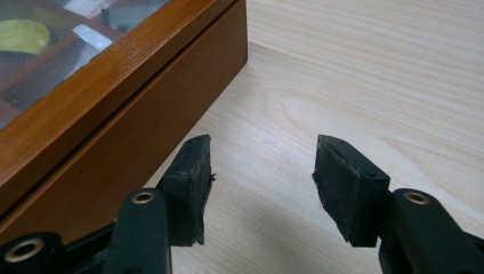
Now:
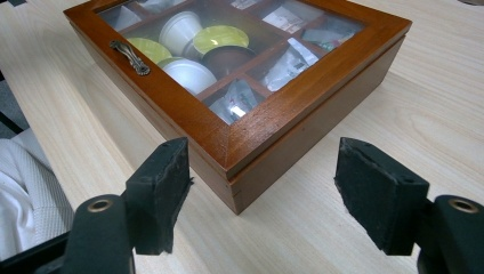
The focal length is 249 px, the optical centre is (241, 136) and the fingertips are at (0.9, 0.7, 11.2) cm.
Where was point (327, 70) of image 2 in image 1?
[105, 68]
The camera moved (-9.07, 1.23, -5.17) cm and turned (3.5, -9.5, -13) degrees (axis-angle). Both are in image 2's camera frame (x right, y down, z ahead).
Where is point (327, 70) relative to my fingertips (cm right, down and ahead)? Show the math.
Match in image 1: (105, 68)
Lens distortion: small
Without the rotation = (105, 68) rotated by (-3.5, 9.5, 13) degrees = (171, 66)
Parallax in x = 171 − 327 = -156 px
Pixels from centre = 171 − 241 = -70 px
Depth = (focal length × move right − pixels from centre × move ahead) / parallax = (249 × (-9.07) − (-70) × (-5.17)) / (-156) = (-2258.43 − 361.9) / (-156) = -2620.33 / (-156) = 16.8 cm
Right of the camera = (x − centre x) × depth / focal length = (327 − 241) × 16.8 / 249 = 5.8 cm
Down from the camera = (y − centre y) × depth / focal length = (70 − 136) × 16.8 / 249 = -4.5 cm
Offset = (right, down, depth) − fingertips = (5.8, -4.5, 16.8) − (0.9, 0.7, 11.2) = (4.9, -5.2, 5.6) cm
If I closed now, would that point be between the fingertips? no
